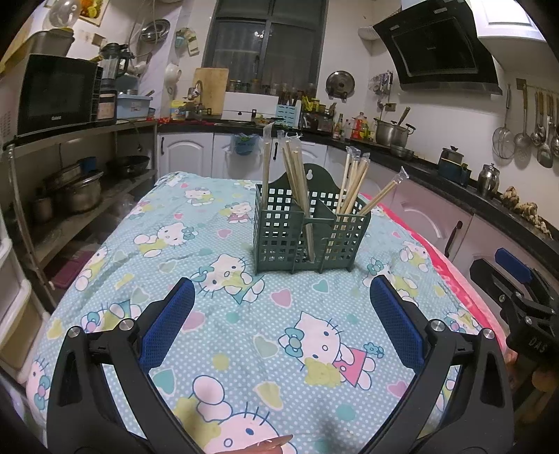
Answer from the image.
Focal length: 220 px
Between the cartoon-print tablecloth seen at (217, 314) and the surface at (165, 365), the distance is 94 mm.
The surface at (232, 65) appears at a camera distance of 1683 mm.
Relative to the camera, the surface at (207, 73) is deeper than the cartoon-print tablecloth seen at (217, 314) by 1289 mm.
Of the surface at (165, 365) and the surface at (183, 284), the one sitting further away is the surface at (165, 365).
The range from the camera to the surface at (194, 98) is 1376 mm.
